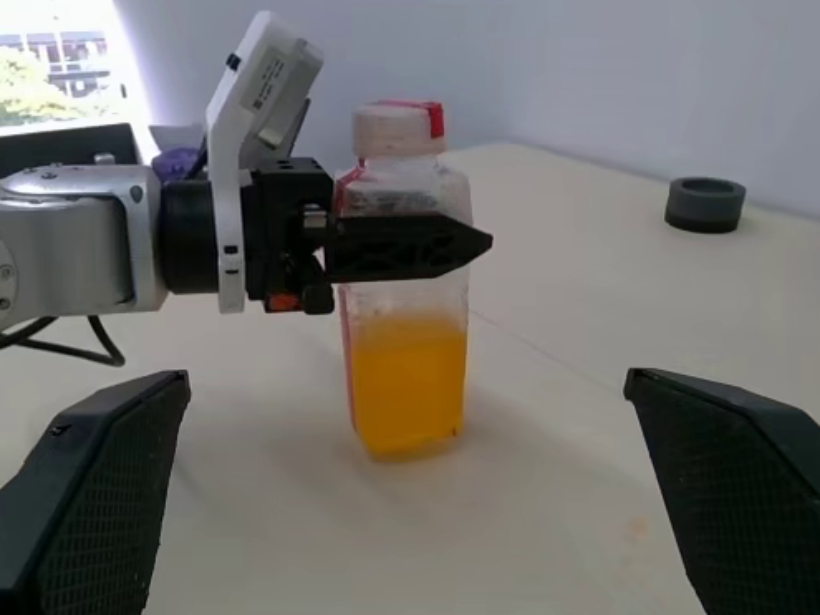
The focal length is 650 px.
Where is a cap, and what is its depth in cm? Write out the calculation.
Location: (401, 130)
Edge pixels: (356, 130), (443, 126)
Apparent size = √((443 - 356)² + (130 - 126)²) = 87 px
True size ≈ 3.5 cm
Depth = focal length · true size / apparent size = 650 · 3.5 / 87 = 26.1 cm
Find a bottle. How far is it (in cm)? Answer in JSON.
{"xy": [405, 330], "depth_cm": 29.0}
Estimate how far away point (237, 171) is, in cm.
24.1
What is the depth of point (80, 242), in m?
0.24
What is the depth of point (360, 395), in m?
0.31
